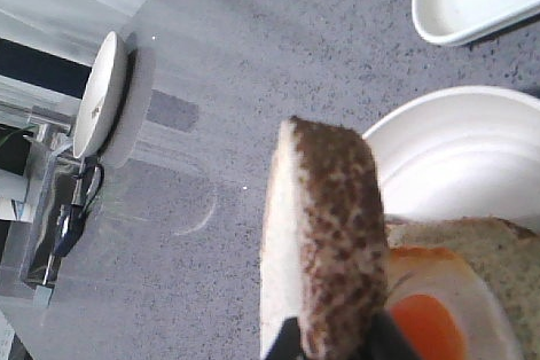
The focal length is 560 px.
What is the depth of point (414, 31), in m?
0.293
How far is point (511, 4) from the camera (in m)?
0.239
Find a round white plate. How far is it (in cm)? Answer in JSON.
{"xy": [99, 120], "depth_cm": 86.0}
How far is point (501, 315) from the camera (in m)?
0.174
